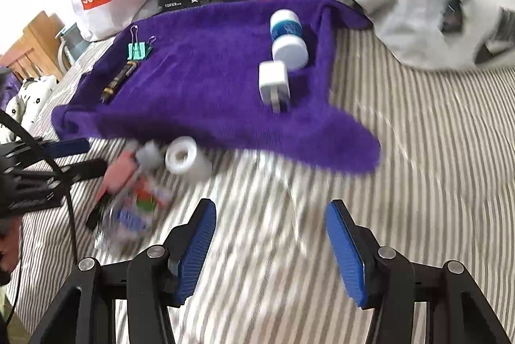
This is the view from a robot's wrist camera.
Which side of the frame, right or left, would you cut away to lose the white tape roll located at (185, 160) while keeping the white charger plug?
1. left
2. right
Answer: 1
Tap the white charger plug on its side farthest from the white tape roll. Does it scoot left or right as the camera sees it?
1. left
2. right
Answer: 1
